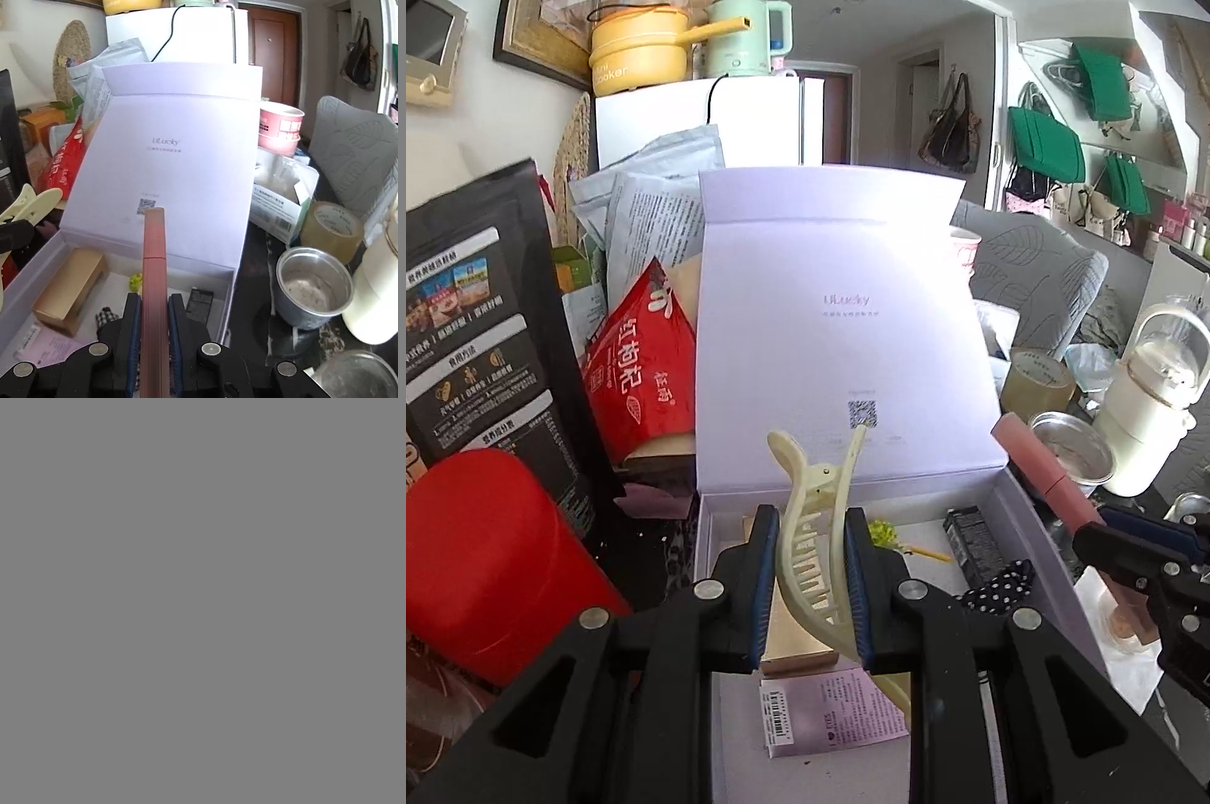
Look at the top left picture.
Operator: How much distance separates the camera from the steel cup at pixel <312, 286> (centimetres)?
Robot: ~28.5 centimetres
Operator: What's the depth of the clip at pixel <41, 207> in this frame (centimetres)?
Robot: ~15.2 centimetres
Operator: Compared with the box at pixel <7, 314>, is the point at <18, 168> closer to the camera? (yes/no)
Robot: no
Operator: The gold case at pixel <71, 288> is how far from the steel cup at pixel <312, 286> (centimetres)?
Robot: ~29.1 centimetres
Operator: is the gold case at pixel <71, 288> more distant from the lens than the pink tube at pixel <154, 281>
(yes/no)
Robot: yes
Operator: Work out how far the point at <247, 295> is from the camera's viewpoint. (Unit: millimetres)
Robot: ~282 millimetres
